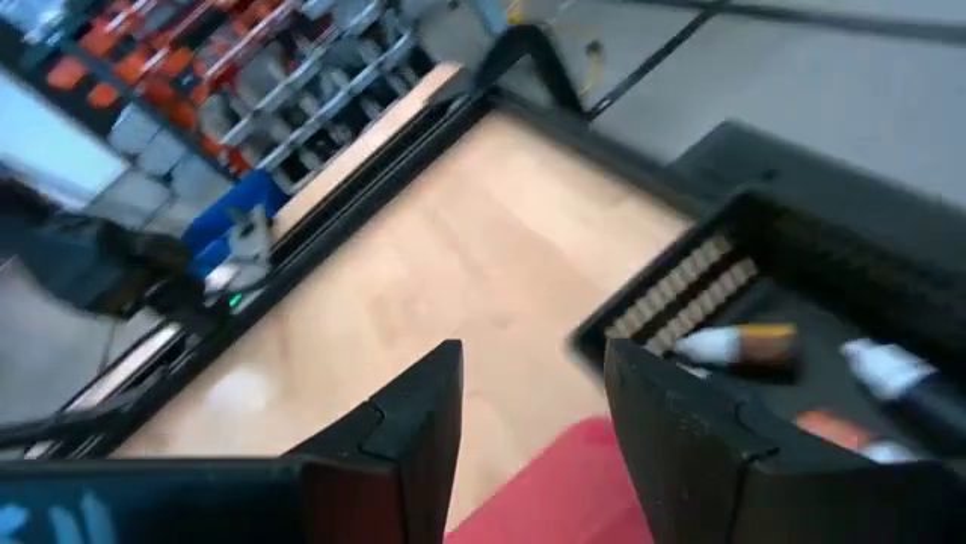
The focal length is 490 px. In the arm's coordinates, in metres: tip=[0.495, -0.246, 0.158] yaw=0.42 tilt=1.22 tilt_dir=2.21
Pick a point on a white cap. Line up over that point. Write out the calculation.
White cap: at (886, 367)
Going straight down, the gripper lands at: (698, 537)
Offset right in the image: about 0.087 m
Offset up in the image: about 0.041 m
Image right, in the arm's axes = (cos(yaw), sin(yaw)) = (cos(0.42), sin(0.42)) = (0.913, 0.408)
Image up, in the arm's axes = (-sin(yaw), cos(yaw)) = (-0.408, 0.913)
Move = offset right * image right + offset up * image up = 0.087 * (0.913, 0.408) + 0.041 * (-0.408, 0.913) = (0.063, 0.073) m
Target = tip + move = (0.495, -0.246) + (0.063, 0.073) = (0.558, -0.173) m
Length of the move = sqrt(0.063^2 + 0.073^2) = 0.096 m
Already lined up (within 0.02 m)? 0.096 >= 0.02, so no
